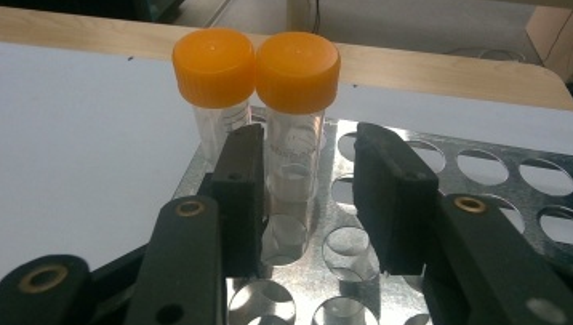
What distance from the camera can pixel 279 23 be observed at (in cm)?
178.5

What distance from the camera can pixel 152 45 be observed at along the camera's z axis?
0.36 metres

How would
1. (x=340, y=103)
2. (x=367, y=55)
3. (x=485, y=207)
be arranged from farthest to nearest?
(x=367, y=55) > (x=340, y=103) > (x=485, y=207)

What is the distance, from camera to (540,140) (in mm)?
256

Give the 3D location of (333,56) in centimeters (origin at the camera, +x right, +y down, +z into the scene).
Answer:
(1.4, -3.1, 10.1)

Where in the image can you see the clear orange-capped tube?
[295, 117]

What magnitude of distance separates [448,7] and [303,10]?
104.8 centimetres

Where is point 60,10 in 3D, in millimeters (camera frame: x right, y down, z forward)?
(-782, -526, 1179)

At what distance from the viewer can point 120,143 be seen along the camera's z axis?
24.1 cm

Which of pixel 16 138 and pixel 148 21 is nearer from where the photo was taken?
pixel 16 138

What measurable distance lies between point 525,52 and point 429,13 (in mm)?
529

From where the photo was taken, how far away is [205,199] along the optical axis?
0.08 metres

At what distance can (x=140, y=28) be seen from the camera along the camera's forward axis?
390mm

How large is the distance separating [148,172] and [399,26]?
1.86m

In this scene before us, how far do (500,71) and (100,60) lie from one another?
0.38 meters

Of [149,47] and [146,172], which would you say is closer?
[146,172]

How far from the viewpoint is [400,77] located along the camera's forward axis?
332mm

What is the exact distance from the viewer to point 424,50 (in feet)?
5.41
